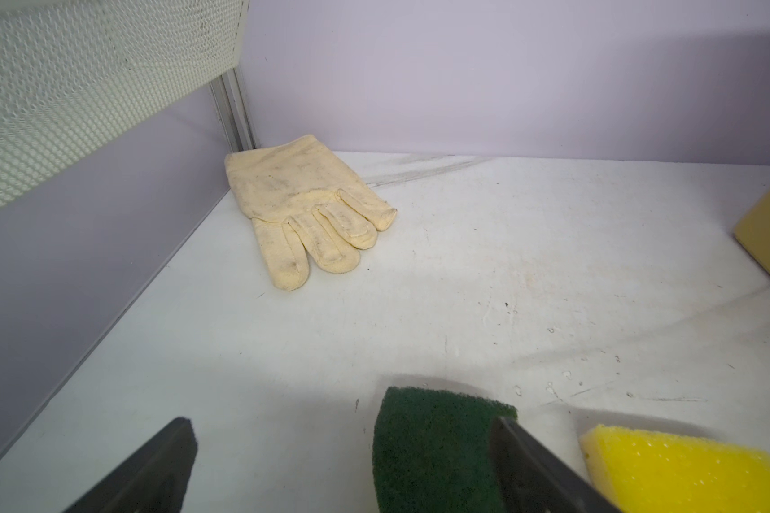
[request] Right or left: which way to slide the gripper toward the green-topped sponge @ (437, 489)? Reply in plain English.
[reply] Easy: right.
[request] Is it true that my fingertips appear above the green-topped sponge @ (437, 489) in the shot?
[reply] Yes.
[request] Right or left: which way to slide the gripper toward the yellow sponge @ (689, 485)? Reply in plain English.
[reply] Easy: right.
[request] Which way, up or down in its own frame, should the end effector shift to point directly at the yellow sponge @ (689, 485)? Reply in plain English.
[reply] You'd move down.
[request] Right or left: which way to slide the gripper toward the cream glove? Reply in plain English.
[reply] Easy: left.
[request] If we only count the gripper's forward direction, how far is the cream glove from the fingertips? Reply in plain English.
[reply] 24.9 cm ahead.
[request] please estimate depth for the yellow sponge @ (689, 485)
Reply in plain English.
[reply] Somewhere near 12.9 cm.
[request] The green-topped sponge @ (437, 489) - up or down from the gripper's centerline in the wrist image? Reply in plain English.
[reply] Nudge it down.
